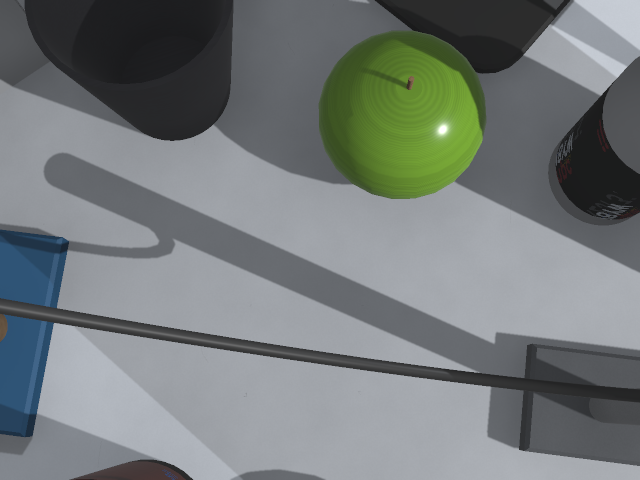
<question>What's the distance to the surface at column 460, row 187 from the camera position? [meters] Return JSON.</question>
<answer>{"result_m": 0.445}</answer>
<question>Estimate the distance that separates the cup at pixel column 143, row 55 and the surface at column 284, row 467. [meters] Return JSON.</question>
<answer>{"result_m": 0.234}</answer>
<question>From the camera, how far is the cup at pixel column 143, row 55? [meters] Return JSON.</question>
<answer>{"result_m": 0.456}</answer>
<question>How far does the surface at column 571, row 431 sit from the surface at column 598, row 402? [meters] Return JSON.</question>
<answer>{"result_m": 0.022}</answer>
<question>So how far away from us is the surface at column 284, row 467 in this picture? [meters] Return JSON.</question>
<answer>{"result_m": 0.417}</answer>
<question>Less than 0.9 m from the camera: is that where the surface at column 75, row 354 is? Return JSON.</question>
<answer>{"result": true}</answer>
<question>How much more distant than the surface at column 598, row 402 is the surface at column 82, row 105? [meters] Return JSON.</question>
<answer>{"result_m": 0.061}</answer>
